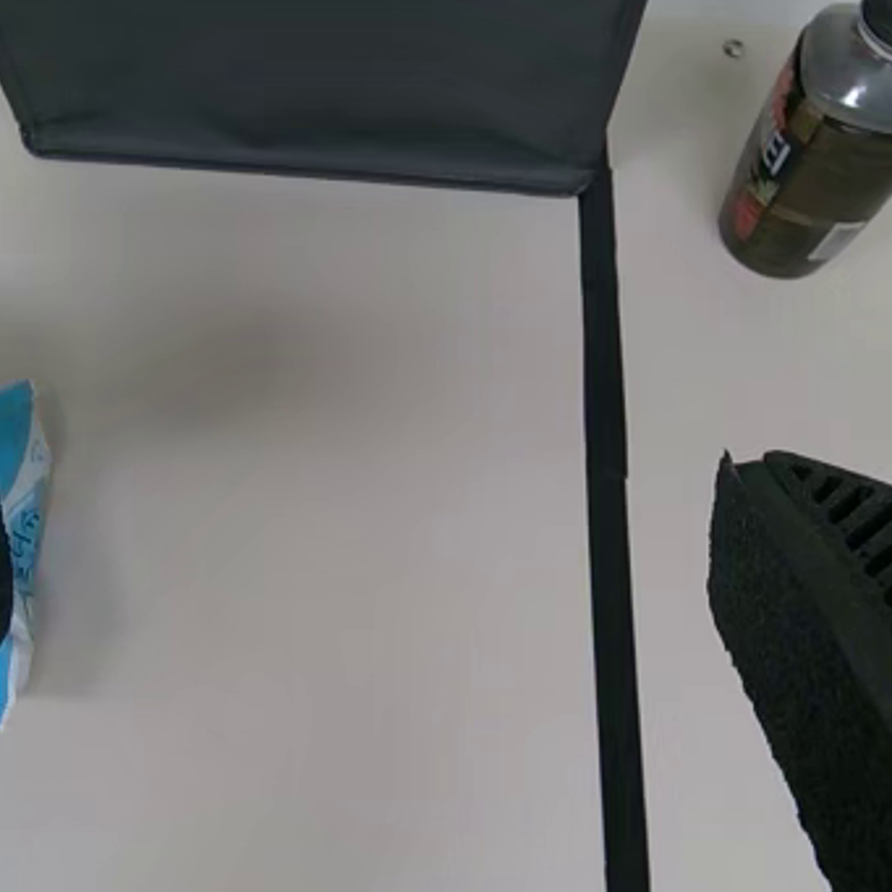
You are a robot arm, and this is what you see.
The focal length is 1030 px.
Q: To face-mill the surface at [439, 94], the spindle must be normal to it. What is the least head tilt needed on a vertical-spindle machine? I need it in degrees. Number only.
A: 90
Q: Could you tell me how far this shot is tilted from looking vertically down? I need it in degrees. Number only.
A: 25
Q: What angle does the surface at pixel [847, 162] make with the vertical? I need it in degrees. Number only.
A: 3
